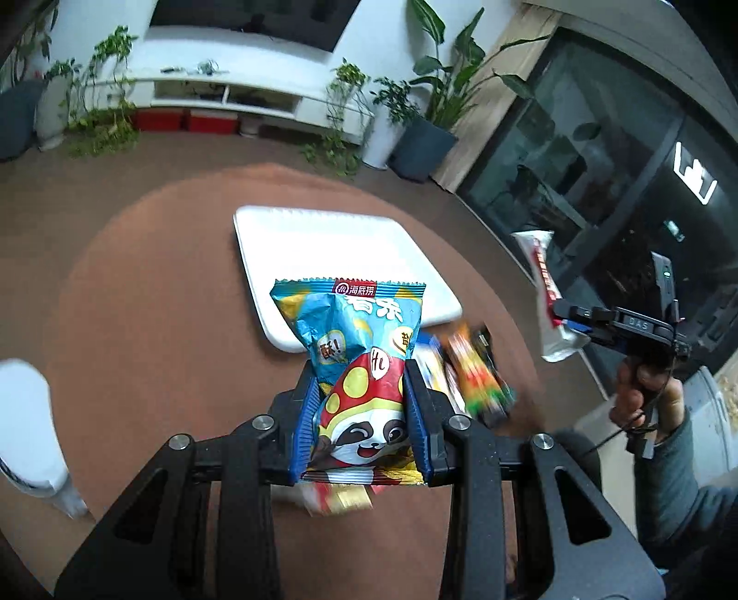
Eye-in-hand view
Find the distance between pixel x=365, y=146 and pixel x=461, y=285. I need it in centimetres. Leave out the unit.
210

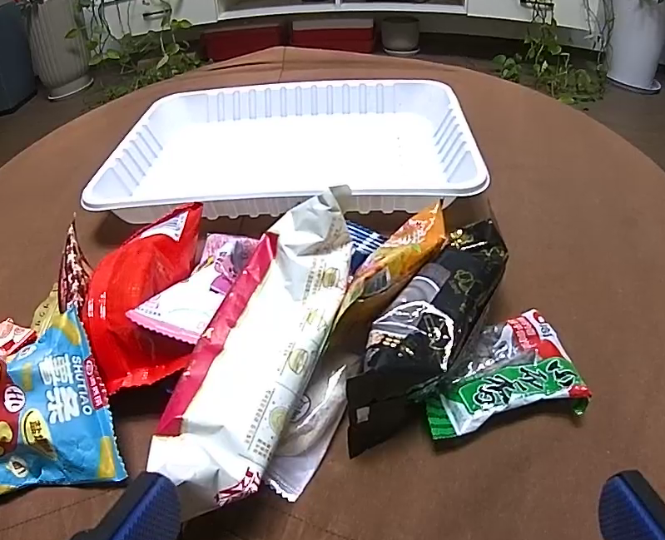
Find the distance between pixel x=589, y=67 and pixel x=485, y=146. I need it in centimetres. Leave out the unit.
193

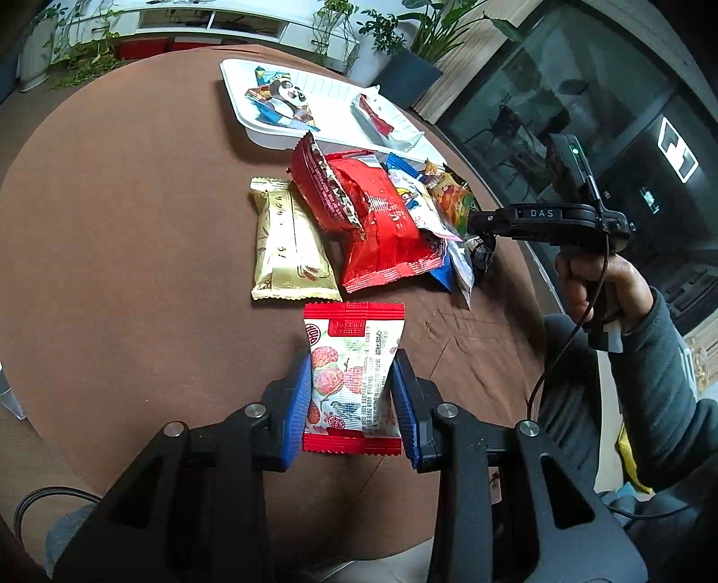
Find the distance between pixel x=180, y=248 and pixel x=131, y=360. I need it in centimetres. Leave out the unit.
8

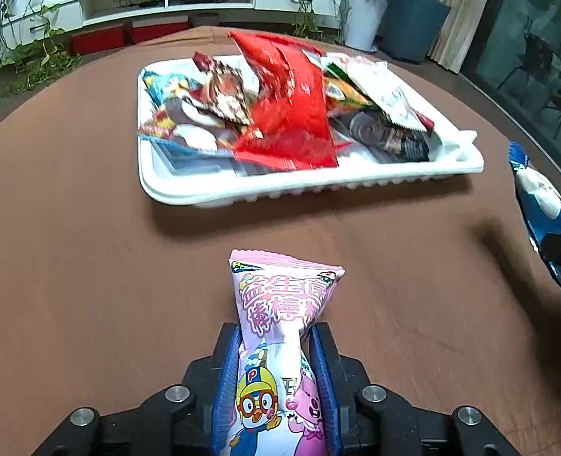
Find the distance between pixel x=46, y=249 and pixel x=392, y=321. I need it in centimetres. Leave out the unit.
23

